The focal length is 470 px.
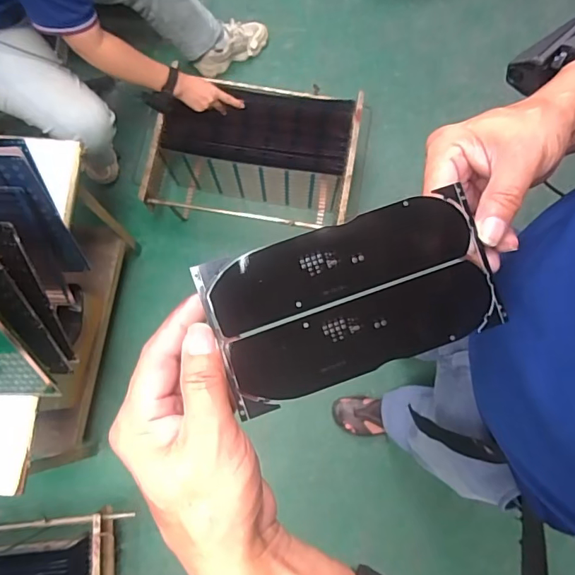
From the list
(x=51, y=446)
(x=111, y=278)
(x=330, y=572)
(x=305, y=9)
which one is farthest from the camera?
(x=305, y=9)

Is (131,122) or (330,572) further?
(131,122)

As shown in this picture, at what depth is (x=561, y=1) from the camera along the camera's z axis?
1744mm

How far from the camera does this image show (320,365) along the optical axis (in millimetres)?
258

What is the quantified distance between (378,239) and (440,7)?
1772mm

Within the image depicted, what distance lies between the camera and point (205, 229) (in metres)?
1.447

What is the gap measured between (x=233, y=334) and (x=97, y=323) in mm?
1100

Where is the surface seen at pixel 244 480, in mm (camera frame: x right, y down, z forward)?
(-20, 91, 219)

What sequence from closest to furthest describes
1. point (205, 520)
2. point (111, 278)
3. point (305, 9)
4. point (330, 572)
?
1. point (205, 520)
2. point (330, 572)
3. point (111, 278)
4. point (305, 9)

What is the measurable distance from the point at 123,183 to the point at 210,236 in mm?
335

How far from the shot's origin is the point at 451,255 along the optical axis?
273 mm

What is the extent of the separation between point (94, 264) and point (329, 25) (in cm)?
115.8

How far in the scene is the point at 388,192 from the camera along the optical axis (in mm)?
1495

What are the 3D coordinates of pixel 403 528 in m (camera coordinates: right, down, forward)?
(0.327, 0.676, 1.312)

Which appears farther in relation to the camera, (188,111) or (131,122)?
(131,122)

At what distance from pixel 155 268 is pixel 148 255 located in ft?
0.146

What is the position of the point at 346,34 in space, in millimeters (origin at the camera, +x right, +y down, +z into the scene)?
(206, -884, 1629)

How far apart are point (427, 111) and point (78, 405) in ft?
4.580

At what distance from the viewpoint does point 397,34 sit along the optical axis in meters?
1.628

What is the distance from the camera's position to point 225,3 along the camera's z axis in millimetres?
1657

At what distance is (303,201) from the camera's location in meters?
1.435

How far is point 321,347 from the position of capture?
10.22 inches

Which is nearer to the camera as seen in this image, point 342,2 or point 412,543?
point 412,543
